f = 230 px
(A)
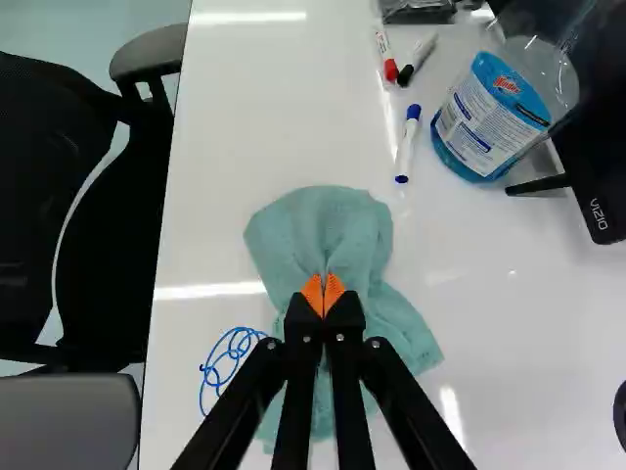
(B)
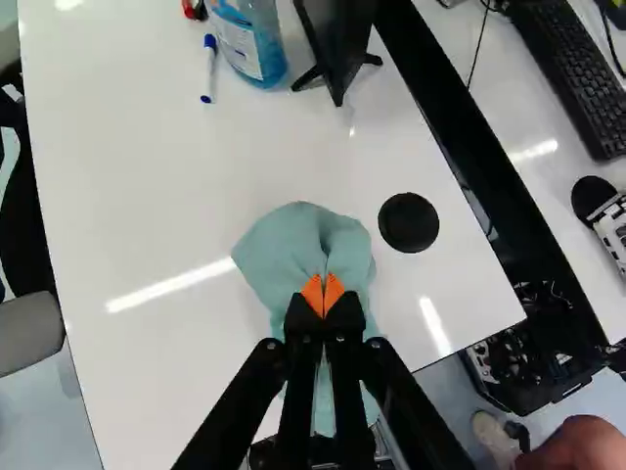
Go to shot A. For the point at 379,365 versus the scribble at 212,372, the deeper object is the scribble at 212,372.
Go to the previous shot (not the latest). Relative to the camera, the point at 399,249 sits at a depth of 0.267 meters.
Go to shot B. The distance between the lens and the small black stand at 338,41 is 0.244 meters.
